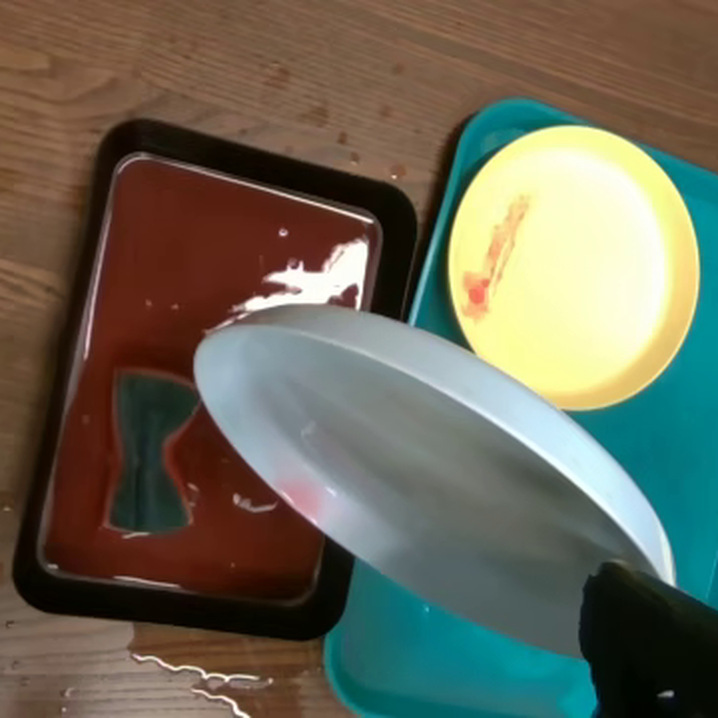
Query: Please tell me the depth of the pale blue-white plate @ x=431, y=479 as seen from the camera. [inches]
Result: roughly 9.5 inches
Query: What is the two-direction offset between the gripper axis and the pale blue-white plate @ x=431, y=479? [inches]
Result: 2.3 inches right, 2.9 inches down
